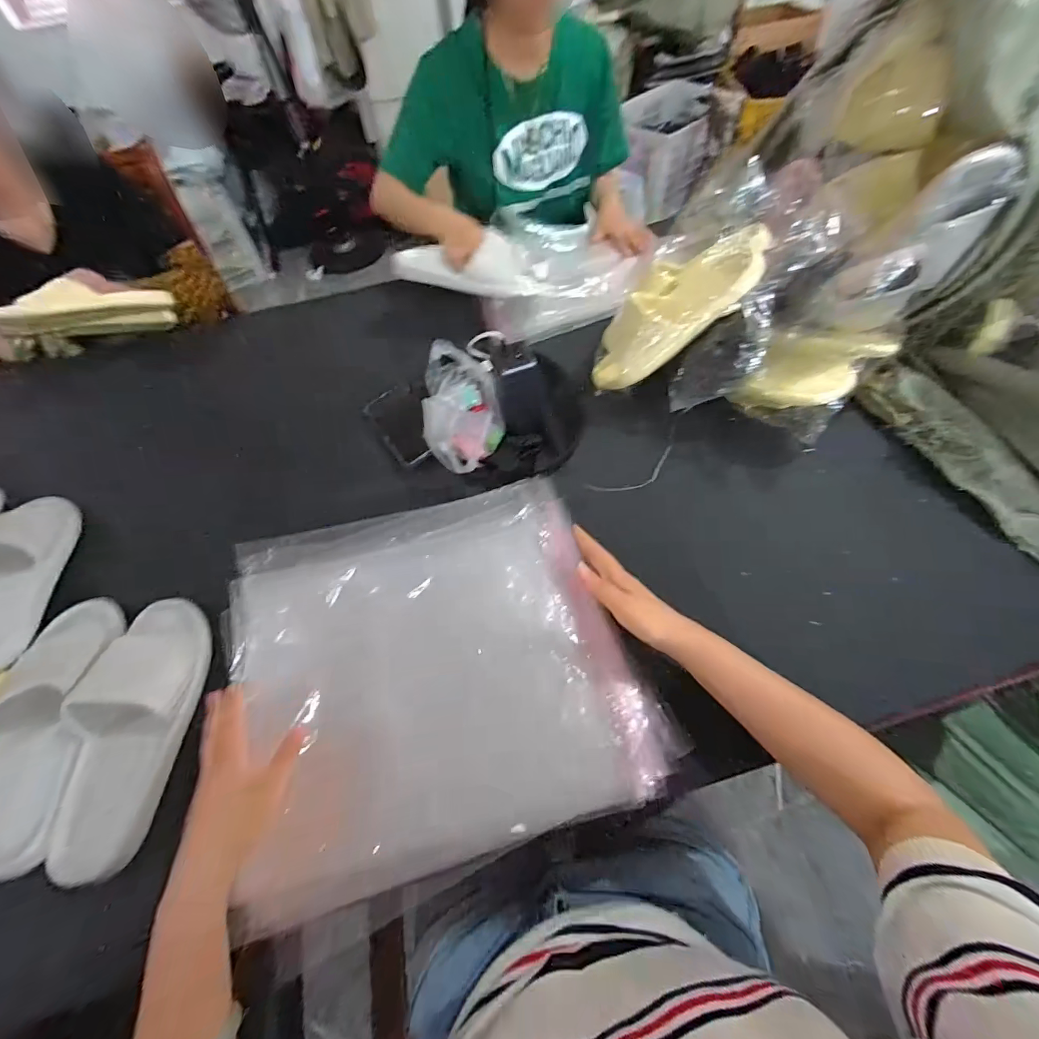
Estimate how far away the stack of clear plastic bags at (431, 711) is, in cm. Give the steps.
Edge pixels: (232, 906), (688, 744)
Real size: about 50.3 cm
Size in pixels = sqrt((688 - 232)^2 + (906 - 744)^2) = 484 px
Focal length: about 440 px
Depth = focal length * real size / size in pixels = 440 * 50.3 / 484 = 45.7 cm
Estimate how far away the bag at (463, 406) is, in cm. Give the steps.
Edge pixels: (452, 343), (452, 473)
Real size: about 18.0 cm
Size in pixels = 473 - 343 = 130 px
Depth = focal length * real size / size in pixels = 440 * 18.0 / 130 = 60.9 cm
